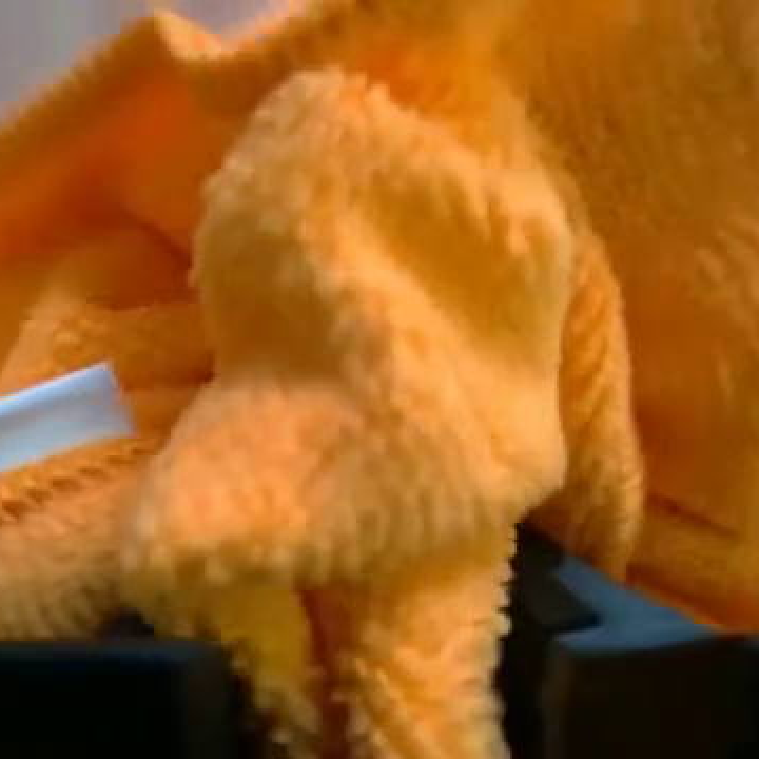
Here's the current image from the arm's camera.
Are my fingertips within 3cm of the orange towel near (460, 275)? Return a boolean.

false

